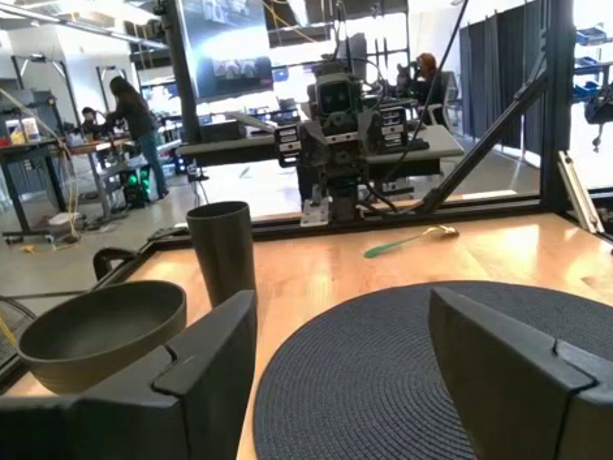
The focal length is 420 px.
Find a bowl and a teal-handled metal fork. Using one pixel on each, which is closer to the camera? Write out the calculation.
Bowl: at (98, 331), depth ~ 44.7 cm
Teal-handled metal fork: at (448, 231), depth ~ 69.0 cm
Depths: 44.7 < 69.0
Closer to the camera: bowl
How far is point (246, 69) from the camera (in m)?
1.443
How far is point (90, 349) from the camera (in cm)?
43.4
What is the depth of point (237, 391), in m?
0.086
